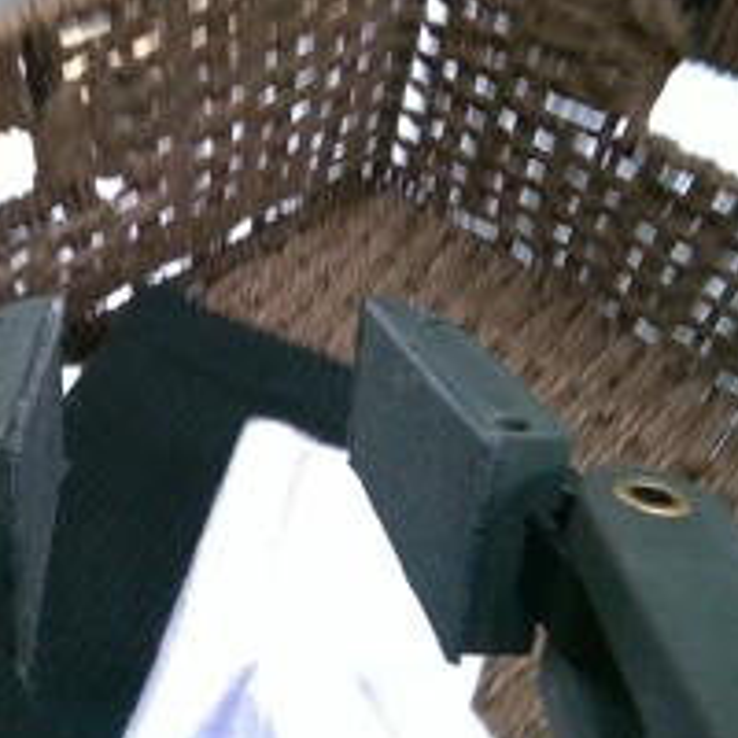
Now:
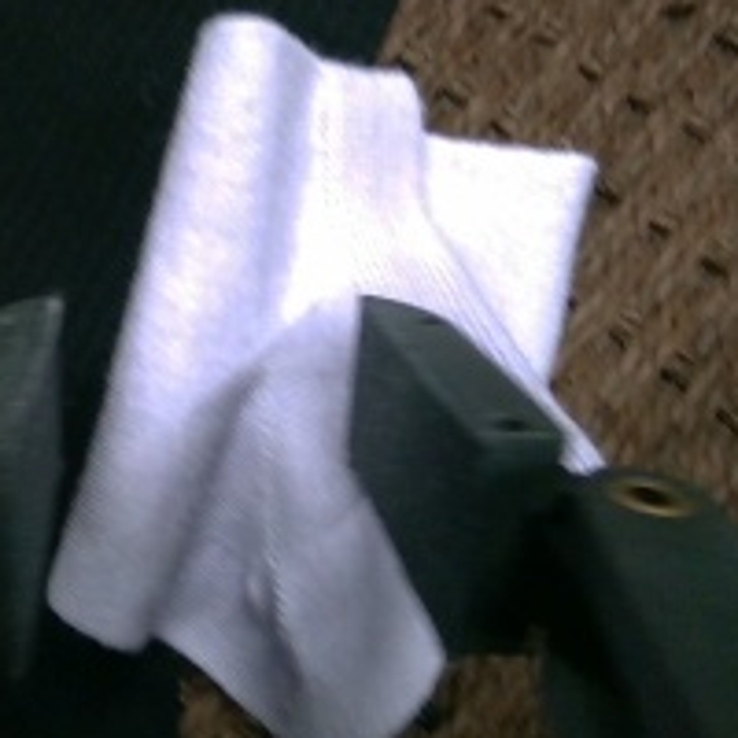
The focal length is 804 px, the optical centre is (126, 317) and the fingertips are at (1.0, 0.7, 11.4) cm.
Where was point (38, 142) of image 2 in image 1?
[129, 467]
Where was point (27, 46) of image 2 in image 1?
[130, 400]
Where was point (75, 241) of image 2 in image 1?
[146, 540]
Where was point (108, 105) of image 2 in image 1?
[179, 450]
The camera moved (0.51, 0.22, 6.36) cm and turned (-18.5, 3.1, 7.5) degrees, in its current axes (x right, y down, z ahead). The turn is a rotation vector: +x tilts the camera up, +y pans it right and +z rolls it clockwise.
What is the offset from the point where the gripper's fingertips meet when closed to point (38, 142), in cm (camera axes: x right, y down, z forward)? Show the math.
Same point in image 1: (129, 467)
Lens distortion: small
With the camera's turn undone = (129, 467) rotated by (18.5, -3.1, -7.5) degrees = (88, 207)
Disparity in y = 207 − 142 = 65 px
Pixels from centre = 207 − 317 = -110 px
Depth = (focal length × move down − pixels from centre × move ahead) ÷ disparity = (804 × 0.22 − (-110) × 6.36) ÷ 65 = (176.88 − (-699.6)) ÷ 65 = 876.48 ÷ 65 = 13.5 cm
Right of the camera = (x − centre x) × depth ÷ focal length = (38 − 126) × 13.5 ÷ 804 = -1.5 cm
Down from the camera = (y − centre y) × depth ÷ focal length = (142 − 317) × 13.5 ÷ 804 = -2.9 cm
From the fingertips = (right, down, depth) − fingertips = (-1.5, -2.9, 13.5) − (1.0, 0.7, 11.4) = (-2.5, -3.6, 2.1) cm
Between the fingers? no
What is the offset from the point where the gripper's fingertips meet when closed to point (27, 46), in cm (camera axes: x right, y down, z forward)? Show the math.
Same point in image 1: (130, 400)
Lens distortion: small
With the camera's turn undone = (130, 400) rotated by (18.5, -3.1, -7.5) degrees = (80, 140)
Disparity in y = 140 − 46 = 94 px
Pixels from centre = 140 − 317 = -177 px
Depth = (focal length × move down − pixels from centre × move ahead) ÷ disparity = (804 × 0.22 − (-177) × 6.36) ÷ 94 = (176.88 − (-1125.72)) ÷ 94 = 1302.6 ÷ 94 = 13.9 cm
Right of the camera = (x − centre x) × depth ÷ focal length = (27 − 126) × 13.9 ÷ 804 = -1.7 cm
Down from the camera = (y − centre y) × depth ÷ focal length = (46 − 317) × 13.9 ÷ 804 = -4.7 cm
From the fingertips = (right, down, depth) − fingertips = (-1.7, -4.7, 13.9) − (1.0, 0.7, 11.4) = (-2.7, -5.4, 2.5) cm
Between the fingers? no
